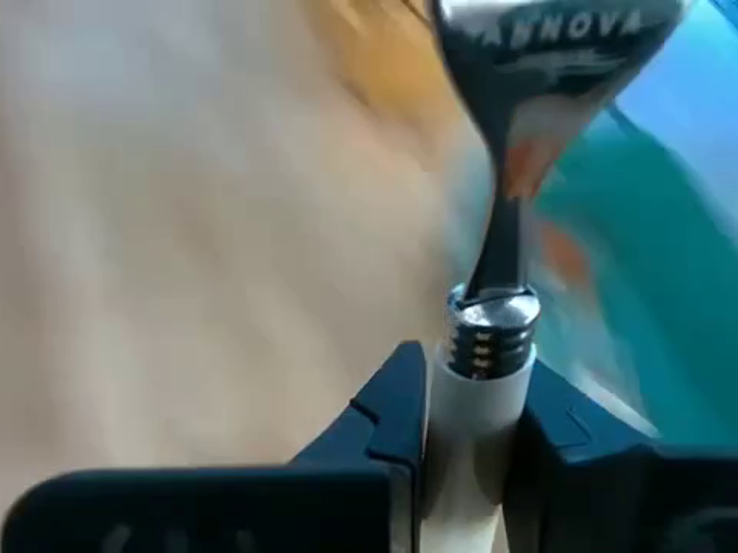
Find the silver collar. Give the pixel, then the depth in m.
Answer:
[486, 326], 0.066 m

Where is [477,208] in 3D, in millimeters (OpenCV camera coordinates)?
(74, -46, 333)

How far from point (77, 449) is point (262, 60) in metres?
0.267

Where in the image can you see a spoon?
(551, 56)

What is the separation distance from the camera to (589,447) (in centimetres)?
6.0

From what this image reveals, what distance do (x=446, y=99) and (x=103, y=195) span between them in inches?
8.91

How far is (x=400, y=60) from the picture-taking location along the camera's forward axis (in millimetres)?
317

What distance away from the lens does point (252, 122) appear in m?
0.328

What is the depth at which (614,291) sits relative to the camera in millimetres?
317

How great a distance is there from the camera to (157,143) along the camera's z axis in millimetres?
305

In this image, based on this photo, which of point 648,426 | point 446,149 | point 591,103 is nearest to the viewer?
point 591,103

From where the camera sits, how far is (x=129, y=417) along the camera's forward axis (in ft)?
0.764

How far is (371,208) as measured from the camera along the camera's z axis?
31.5cm

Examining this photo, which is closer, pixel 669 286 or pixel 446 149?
pixel 669 286

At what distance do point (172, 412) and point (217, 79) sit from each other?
21.9cm

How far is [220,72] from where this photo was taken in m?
0.342

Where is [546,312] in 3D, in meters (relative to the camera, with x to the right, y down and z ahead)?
(0.109, 0.022, 0.299)
